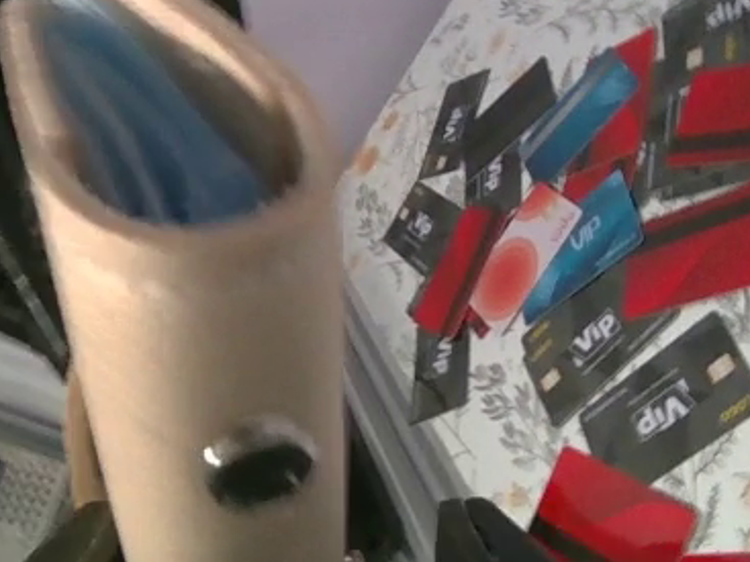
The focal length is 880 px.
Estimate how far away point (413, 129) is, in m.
0.715
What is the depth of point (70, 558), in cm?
7.1
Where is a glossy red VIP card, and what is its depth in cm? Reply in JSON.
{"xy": [612, 528], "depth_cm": 38.3}
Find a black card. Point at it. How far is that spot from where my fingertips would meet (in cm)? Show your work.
Where the fingertips would meet: at (299, 543), depth ≈ 9.5 cm
Black card: at (689, 395), depth ≈ 37.7 cm
Forward = object depth - fingertip depth = 37.7 - 9.5 = 28.2 cm
Right of the fingertips ≈ 17.4 cm
Down from the fingertips ≈ 3.7 cm
Distance = √(forward² + right² + down²) = √(28.2² + 17.4² + 3.7²) = 33.3 cm
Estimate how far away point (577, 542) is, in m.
0.396
